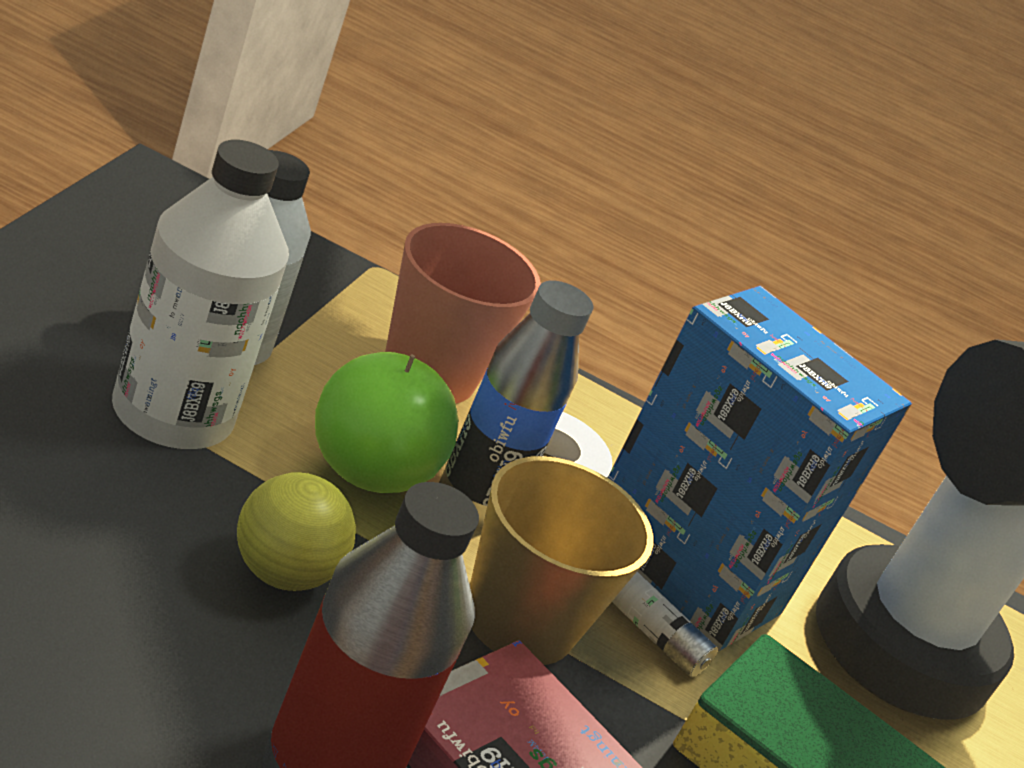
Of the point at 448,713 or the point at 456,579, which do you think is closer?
the point at 456,579

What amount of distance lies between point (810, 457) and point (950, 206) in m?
2.598

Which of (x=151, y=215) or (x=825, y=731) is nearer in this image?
(x=825, y=731)

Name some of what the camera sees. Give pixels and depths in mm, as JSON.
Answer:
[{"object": "cup", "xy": [450, 316], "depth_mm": 900}, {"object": "bottle", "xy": [204, 305], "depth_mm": 782}]

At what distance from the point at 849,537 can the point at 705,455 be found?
0.197m

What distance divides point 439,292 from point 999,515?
12.69 inches

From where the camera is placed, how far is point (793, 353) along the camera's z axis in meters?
0.813

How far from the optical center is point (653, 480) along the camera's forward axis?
85.9 centimetres

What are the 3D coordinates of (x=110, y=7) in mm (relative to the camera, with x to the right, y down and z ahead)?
(-665, -624, 2648)

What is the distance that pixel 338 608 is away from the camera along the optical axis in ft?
2.046

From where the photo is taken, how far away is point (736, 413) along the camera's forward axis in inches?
32.02

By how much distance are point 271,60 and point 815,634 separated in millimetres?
1583

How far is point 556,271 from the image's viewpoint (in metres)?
2.463

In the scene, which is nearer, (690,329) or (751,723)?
(751,723)

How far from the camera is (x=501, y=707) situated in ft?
2.382

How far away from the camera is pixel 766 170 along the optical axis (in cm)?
306.4

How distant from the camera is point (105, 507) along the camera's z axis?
2.562 feet

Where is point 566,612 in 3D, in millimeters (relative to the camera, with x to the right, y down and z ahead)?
(26, 110, 766)
